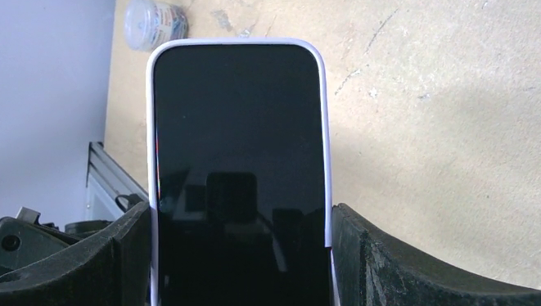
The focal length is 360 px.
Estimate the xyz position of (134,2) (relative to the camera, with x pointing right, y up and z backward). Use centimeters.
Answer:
(-15.4, 17.0, -40.0)

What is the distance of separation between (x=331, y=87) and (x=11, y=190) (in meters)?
0.598

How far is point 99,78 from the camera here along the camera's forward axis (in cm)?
62.2

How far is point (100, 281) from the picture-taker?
0.278ft

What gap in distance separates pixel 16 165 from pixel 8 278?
64.0cm

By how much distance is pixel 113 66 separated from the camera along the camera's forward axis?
1.917 ft

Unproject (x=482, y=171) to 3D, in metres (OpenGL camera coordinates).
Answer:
(0.127, -0.011, -0.220)

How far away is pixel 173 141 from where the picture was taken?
0.473ft

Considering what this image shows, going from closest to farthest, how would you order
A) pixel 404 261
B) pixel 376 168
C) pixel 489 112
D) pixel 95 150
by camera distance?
pixel 404 261 → pixel 489 112 → pixel 376 168 → pixel 95 150

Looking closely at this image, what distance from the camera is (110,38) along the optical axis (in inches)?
24.07

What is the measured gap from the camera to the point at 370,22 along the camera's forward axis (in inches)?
10.48

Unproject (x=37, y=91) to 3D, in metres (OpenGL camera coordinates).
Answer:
(-0.383, 0.102, -0.562)

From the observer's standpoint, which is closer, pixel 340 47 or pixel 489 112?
pixel 489 112

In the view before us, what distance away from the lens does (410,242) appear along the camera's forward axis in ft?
0.826

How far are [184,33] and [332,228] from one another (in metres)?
0.355

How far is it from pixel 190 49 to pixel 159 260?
0.088 metres

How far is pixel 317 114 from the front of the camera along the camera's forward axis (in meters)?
0.152

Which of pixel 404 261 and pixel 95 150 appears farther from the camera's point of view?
pixel 95 150

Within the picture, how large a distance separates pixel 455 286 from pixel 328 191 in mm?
84

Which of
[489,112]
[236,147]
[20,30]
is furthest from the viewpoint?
[20,30]

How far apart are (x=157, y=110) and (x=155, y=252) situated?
0.189 ft

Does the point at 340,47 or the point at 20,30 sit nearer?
the point at 340,47

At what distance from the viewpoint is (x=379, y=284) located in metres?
0.094
